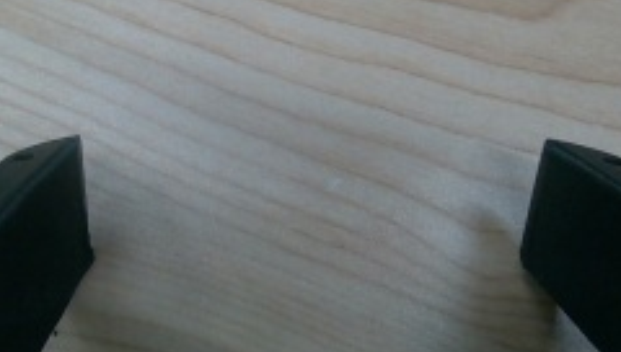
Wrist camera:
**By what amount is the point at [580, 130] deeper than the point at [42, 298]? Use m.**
around 0.052m

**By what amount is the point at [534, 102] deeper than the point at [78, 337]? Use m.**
around 0.026m

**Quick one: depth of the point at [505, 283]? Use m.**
around 0.112m

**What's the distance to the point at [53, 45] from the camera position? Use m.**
around 0.119m

